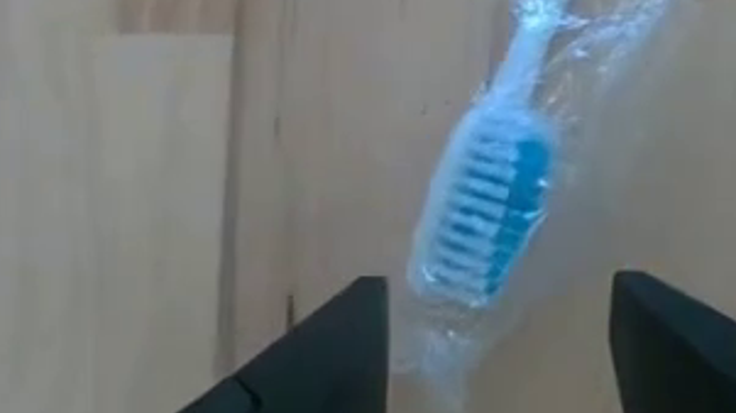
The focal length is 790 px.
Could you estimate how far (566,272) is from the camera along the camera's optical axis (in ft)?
0.41

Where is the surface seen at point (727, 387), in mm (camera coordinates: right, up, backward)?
(33, -17, -72)

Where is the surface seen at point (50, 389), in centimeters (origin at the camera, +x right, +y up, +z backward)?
(-5.4, -3.1, -14.2)

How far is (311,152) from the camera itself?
0.13 m

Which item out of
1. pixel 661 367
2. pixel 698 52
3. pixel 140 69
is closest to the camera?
pixel 661 367

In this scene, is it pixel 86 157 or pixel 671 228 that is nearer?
pixel 671 228

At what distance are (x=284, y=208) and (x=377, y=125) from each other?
2.1 centimetres

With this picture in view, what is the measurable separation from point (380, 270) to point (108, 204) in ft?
0.16

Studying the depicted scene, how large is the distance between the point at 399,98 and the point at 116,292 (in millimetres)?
59

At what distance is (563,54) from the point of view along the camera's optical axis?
0.12 meters

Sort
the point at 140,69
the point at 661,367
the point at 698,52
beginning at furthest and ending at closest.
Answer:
the point at 140,69 > the point at 698,52 > the point at 661,367

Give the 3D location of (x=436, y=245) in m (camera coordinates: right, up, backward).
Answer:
(0.011, -0.006, -0.119)

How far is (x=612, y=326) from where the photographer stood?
0.10 m

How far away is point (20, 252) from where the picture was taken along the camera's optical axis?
144mm

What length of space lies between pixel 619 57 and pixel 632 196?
2.2 centimetres

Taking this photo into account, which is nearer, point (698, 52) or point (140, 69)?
point (698, 52)

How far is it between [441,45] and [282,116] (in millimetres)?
29

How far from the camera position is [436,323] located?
12.8cm

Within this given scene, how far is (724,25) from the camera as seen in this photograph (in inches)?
4.68

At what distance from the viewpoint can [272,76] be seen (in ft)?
0.44

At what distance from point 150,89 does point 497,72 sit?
0.197 ft

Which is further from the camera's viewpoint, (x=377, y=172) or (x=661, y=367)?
(x=377, y=172)

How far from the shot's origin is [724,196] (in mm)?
119
